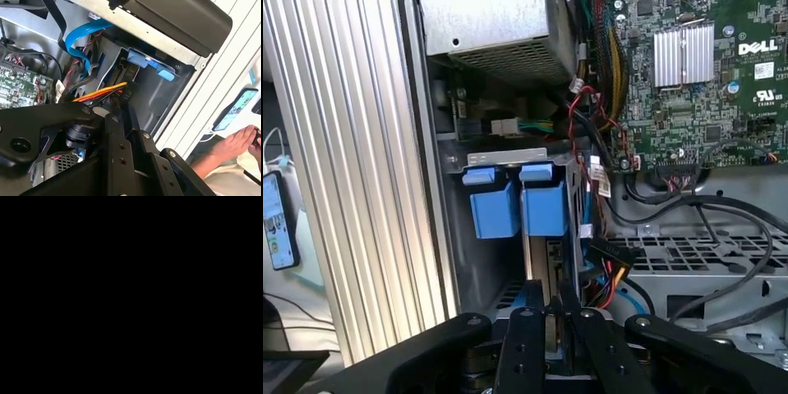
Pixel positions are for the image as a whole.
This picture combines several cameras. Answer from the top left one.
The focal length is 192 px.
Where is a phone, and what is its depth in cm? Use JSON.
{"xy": [236, 109], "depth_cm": 59.4}
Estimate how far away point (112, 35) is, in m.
0.17
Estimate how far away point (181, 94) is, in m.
0.18
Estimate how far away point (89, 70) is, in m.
0.19
